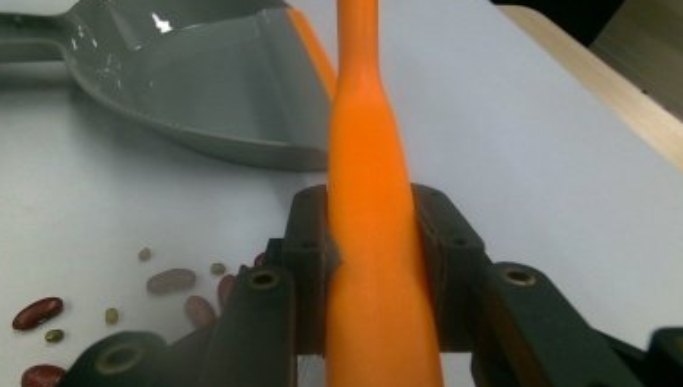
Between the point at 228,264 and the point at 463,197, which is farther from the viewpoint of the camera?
the point at 463,197

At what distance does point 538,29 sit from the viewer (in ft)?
1.37

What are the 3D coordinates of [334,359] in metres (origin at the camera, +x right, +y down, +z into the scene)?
(-0.001, 0.030, 0.071)

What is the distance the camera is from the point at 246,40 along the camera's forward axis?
0.27 meters

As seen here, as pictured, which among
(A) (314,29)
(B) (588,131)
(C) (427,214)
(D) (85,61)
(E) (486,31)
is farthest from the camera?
(E) (486,31)

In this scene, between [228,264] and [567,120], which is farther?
[567,120]

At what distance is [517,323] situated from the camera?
0.189 ft

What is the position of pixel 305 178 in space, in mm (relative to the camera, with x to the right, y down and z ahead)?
(-18, -8, 199)

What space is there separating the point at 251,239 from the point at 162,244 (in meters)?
0.04

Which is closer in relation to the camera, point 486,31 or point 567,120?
point 567,120

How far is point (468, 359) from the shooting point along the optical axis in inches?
5.72

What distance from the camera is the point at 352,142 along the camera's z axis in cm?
9.2

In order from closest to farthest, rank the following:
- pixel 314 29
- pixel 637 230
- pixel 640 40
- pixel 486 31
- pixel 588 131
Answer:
1. pixel 637 230
2. pixel 588 131
3. pixel 314 29
4. pixel 486 31
5. pixel 640 40

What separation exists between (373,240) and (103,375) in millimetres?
51

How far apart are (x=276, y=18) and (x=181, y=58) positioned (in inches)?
3.22

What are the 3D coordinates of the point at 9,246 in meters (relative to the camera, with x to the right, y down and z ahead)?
(-0.132, 0.021, 0.150)

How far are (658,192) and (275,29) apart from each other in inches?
10.63

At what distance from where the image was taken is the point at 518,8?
451mm

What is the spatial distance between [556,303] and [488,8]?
396 mm

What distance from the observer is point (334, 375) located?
0.07 m

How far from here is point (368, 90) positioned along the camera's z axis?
0.334 feet

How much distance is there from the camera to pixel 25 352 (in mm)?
127
